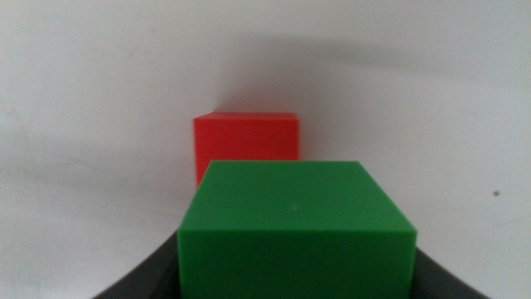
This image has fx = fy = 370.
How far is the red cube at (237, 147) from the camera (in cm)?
18.0
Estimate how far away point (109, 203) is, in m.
0.231
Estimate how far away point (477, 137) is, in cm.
21.4
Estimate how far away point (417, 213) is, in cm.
22.1
